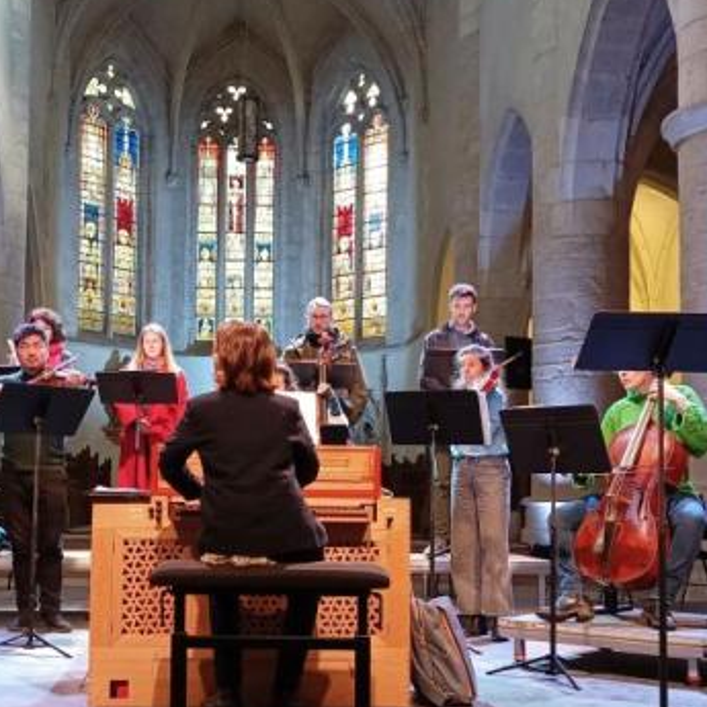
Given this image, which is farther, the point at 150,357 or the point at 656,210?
the point at 656,210

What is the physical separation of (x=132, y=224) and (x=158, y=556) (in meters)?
21.8

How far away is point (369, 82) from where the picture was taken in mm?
26166

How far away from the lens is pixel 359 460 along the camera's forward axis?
5.44m

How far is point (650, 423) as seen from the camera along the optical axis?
6.44 meters

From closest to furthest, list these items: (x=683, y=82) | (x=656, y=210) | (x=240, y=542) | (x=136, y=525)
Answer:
(x=240, y=542) < (x=136, y=525) < (x=683, y=82) < (x=656, y=210)

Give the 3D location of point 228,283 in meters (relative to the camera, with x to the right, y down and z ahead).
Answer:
(-2.83, -1.57, 26.80)

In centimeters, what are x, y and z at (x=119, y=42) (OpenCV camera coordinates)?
(-509, -676, 2594)

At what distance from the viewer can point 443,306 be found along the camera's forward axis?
21.3m

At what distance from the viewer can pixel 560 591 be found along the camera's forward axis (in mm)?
7874

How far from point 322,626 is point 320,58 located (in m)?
23.2

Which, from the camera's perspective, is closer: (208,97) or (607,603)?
(607,603)

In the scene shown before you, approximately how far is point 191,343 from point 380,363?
448 cm

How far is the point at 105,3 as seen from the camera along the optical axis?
24831mm

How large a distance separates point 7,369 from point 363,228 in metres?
19.3

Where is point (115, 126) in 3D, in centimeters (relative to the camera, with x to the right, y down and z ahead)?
(-522, -499, 2607)

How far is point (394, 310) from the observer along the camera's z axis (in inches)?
973

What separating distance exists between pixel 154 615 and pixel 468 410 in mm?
2074

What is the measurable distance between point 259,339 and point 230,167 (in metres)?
23.2

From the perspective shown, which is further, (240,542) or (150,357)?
(150,357)

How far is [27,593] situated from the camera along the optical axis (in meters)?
6.79

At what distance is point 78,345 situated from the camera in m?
24.6

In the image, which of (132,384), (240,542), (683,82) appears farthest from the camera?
(683,82)
